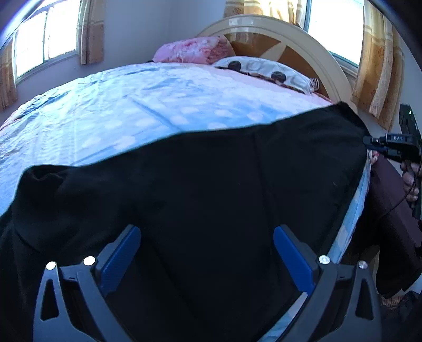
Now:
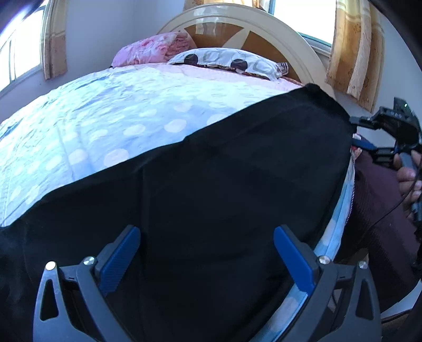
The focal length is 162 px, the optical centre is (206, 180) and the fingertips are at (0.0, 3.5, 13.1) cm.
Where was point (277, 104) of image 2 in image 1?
[318, 114]
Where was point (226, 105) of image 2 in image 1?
[285, 109]
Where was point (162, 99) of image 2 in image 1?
[230, 95]
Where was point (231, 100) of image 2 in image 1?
[286, 106]
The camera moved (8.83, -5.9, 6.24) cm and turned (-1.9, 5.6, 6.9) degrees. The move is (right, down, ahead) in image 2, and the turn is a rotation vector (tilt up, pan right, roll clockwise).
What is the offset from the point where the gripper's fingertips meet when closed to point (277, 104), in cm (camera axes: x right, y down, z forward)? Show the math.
In image 1: (318, 114)
Lens distortion: too large to triangulate
Estimated depth ≈ 20.2 cm
Right of the camera ≈ 10.5 cm
Down from the camera ≈ -11.2 cm
From the fingertips = (right, down, depth) − fingertips = (10.5, -11.2, 20.2) − (0.0, 3.5, 13.1) = (10.5, -14.7, 7.1) cm
Between the fingers? no
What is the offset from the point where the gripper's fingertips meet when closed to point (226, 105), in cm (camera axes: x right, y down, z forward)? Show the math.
In image 1: (285, 109)
Lens distortion: too large to triangulate
Estimated depth ≈ 24.2 cm
Right of the camera ≈ 3.2 cm
Down from the camera ≈ -12.2 cm
From the fingertips = (right, down, depth) − fingertips = (3.2, -12.2, 24.2) − (0.0, 3.5, 13.1) = (3.2, -15.7, 11.1) cm
Between the fingers? no
